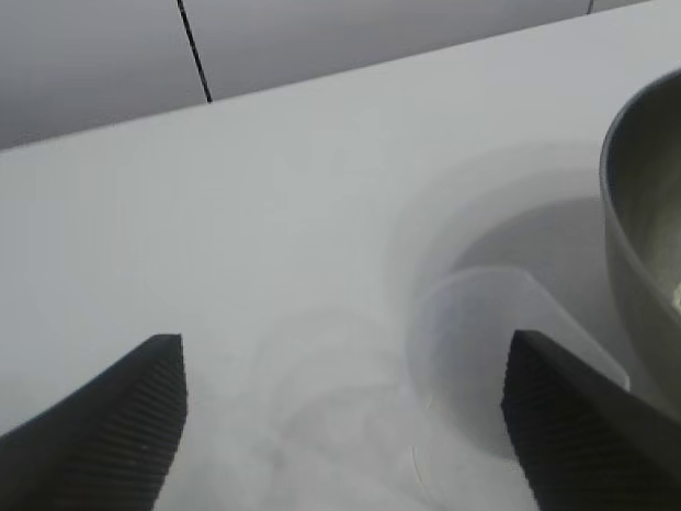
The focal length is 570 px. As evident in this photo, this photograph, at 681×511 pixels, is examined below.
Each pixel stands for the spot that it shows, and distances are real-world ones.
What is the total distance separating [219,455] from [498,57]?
14.23 inches

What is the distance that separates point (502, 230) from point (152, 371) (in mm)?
259

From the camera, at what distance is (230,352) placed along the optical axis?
29.6cm

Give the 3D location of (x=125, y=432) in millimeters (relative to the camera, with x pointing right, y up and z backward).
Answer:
(-35, -29, -95)

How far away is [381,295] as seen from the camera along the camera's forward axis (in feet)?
1.01

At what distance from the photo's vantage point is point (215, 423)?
27.1 cm

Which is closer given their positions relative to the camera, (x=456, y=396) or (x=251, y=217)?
(x=456, y=396)

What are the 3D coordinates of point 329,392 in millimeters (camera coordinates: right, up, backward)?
(-5, -66, -275)

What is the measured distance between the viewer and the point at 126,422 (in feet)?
0.31

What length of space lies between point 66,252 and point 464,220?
9.66 inches

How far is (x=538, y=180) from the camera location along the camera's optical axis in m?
0.35

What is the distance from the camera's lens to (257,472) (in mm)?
254

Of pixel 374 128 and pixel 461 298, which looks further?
pixel 374 128

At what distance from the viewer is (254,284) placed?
1.060ft

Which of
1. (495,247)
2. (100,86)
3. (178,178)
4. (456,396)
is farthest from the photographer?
(100,86)

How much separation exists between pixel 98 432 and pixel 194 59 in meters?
0.45

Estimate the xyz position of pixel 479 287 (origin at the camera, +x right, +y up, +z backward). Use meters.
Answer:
(0.075, -0.017, -0.303)

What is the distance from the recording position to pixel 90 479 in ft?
0.27

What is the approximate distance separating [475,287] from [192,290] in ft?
0.52

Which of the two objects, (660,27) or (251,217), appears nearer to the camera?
(251,217)

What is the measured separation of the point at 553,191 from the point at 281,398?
20.3cm

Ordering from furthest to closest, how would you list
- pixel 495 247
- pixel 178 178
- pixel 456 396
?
1. pixel 178 178
2. pixel 495 247
3. pixel 456 396

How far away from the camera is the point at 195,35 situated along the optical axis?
18.25 inches
